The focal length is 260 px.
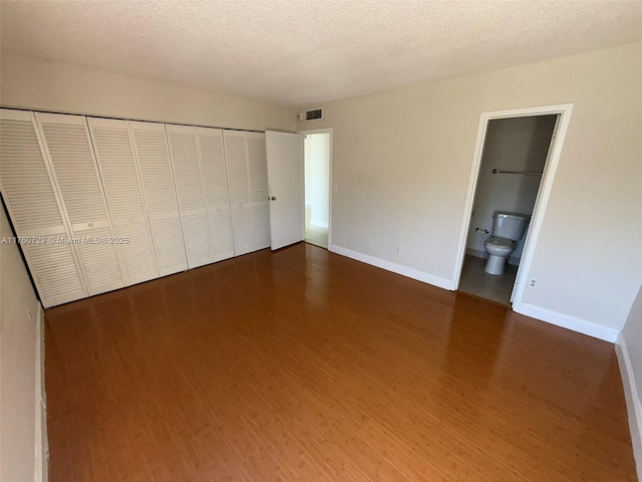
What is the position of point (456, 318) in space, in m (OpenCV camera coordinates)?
(1.40, 0.80, 2.64)

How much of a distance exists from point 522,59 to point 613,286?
6.89 feet

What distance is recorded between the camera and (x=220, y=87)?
124 inches

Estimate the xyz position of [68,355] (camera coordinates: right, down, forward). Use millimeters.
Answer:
(-2067, 941, 2105)

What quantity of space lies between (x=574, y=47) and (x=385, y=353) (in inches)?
110

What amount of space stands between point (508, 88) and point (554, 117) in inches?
58.6

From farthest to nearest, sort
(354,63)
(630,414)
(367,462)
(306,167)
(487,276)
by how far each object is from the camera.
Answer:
1. (306,167)
2. (487,276)
3. (354,63)
4. (630,414)
5. (367,462)

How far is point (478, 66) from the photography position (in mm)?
2363

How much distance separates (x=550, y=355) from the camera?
2.15 meters

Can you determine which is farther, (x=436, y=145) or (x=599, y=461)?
(x=436, y=145)

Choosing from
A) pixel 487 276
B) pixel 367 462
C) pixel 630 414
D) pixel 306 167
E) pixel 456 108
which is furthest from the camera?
pixel 306 167

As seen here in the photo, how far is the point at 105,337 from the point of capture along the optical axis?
7.62 feet

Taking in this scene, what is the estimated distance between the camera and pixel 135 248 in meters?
3.17

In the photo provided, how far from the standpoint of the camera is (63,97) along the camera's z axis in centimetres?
244

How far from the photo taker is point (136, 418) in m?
1.61

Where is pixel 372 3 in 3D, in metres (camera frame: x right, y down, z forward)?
(0.29, -1.32, 1.43)

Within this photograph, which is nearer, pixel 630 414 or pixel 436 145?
pixel 630 414

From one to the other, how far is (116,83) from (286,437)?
3.60 meters

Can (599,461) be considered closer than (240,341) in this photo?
Yes

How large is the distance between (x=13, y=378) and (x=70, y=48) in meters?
2.40

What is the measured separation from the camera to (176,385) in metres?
1.85

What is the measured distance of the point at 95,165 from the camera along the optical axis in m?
2.72

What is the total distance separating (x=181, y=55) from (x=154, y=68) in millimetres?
555
